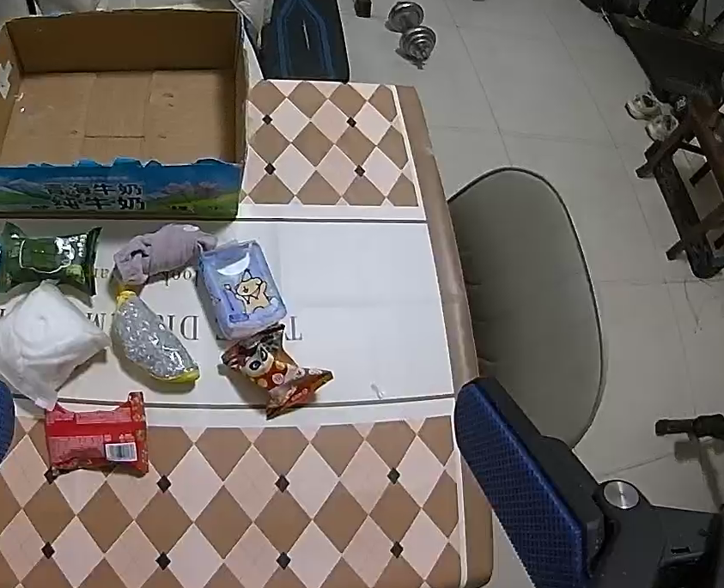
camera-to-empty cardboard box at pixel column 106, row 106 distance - 61.4 cm
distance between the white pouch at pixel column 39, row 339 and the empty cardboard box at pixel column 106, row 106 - 34.8 cm
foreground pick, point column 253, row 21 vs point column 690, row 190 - Point column 253, row 21
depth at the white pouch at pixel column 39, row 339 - 44.5 cm
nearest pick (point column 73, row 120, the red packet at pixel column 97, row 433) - The red packet at pixel column 97, row 433
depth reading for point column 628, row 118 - 206.3 cm
